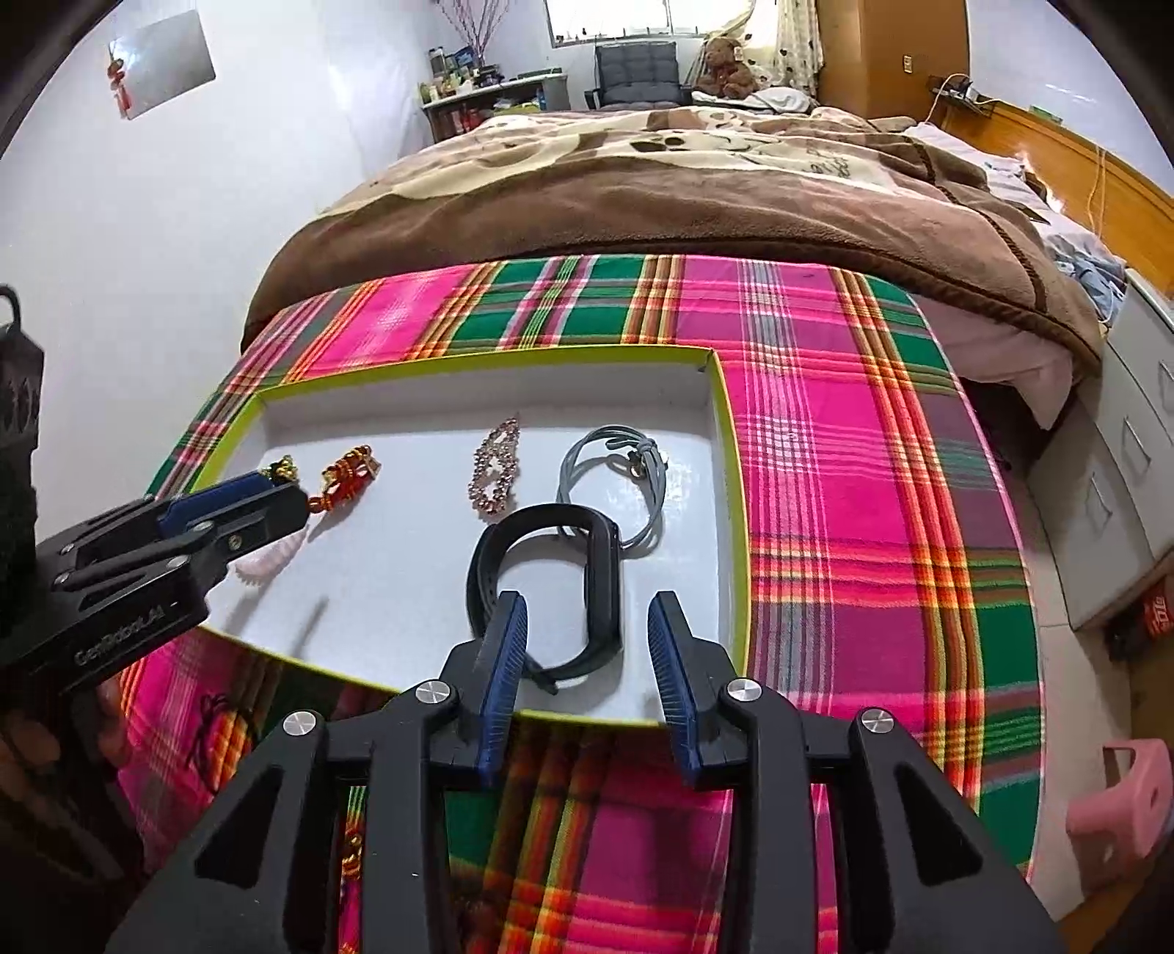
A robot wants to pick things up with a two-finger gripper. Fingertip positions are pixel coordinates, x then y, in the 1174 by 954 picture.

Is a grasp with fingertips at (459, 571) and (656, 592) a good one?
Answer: Yes

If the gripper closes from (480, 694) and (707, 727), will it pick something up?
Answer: No

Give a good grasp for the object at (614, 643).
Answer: [[452, 601], [654, 596]]

